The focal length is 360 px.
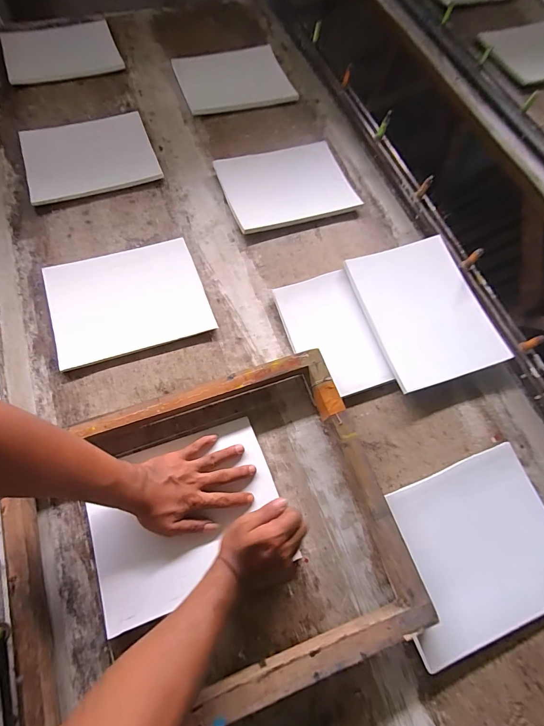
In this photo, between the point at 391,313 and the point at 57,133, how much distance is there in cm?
77.5

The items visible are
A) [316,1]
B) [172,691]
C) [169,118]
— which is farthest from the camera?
[316,1]

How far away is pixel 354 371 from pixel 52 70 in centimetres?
95.0

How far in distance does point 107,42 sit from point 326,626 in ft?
4.135

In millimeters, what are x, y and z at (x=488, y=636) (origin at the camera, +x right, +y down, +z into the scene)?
(283, 360, 509)

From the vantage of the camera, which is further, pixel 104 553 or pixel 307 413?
pixel 307 413

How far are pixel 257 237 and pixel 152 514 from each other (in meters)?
0.528

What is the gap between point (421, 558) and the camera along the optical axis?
1.790 feet

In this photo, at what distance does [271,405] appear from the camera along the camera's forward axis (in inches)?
23.87

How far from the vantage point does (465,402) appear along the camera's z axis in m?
0.640

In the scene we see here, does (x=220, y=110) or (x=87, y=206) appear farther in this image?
(x=220, y=110)

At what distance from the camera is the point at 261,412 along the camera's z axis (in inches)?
23.66

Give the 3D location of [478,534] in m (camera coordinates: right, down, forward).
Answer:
(0.303, 0.252, 0.565)

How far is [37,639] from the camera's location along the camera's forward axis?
0.419m

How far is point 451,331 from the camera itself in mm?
660

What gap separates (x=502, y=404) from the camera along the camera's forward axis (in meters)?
0.644

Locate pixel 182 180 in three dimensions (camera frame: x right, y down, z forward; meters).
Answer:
(-0.193, -0.391, 0.740)

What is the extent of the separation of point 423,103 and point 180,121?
76.1cm

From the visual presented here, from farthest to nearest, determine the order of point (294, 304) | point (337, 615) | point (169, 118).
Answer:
point (169, 118) → point (294, 304) → point (337, 615)

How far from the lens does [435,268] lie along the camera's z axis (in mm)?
683

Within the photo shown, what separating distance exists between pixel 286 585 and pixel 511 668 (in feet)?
1.017

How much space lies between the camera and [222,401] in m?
0.598
